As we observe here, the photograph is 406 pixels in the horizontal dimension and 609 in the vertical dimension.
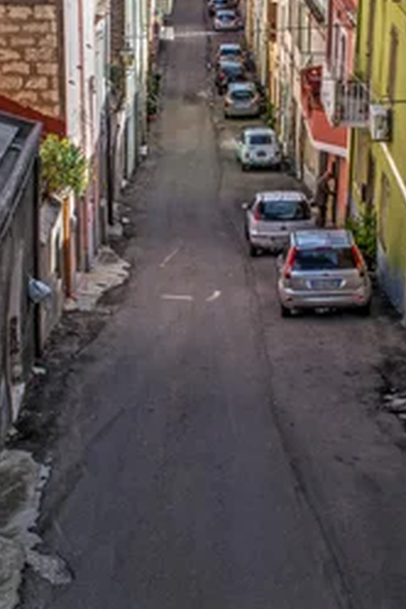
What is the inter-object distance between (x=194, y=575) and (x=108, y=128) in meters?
19.4

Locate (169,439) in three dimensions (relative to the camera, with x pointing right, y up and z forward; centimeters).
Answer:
(-39, -157, 1380)

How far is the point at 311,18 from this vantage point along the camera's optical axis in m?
33.3

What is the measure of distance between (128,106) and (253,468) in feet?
75.5

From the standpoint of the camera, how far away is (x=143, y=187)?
3458 centimetres

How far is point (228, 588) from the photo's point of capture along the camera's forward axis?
33.3ft

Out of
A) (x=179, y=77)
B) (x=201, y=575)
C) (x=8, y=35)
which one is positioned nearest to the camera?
(x=201, y=575)

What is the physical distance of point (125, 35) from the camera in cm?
3462

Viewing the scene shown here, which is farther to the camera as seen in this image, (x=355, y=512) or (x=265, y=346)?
(x=265, y=346)

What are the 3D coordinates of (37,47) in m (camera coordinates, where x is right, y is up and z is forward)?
(-2.56, 3.98, 17.71)

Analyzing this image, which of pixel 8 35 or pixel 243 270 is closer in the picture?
pixel 8 35

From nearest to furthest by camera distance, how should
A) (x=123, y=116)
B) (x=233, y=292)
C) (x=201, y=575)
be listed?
1. (x=201, y=575)
2. (x=233, y=292)
3. (x=123, y=116)

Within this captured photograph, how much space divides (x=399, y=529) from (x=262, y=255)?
14.5m

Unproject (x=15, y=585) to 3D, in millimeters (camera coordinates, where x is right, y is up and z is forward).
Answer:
(-1572, -2349, 10004)

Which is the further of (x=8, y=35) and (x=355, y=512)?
(x=8, y=35)

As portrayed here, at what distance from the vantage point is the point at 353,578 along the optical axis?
1030cm

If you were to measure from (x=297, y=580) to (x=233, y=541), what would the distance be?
3.10 ft

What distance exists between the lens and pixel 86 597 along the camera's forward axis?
992cm

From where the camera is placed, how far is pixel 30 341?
1634 centimetres

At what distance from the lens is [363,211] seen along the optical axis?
78.6 feet

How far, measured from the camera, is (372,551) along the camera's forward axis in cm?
1079

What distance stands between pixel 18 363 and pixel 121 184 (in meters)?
18.6

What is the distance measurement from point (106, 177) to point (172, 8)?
47.7m
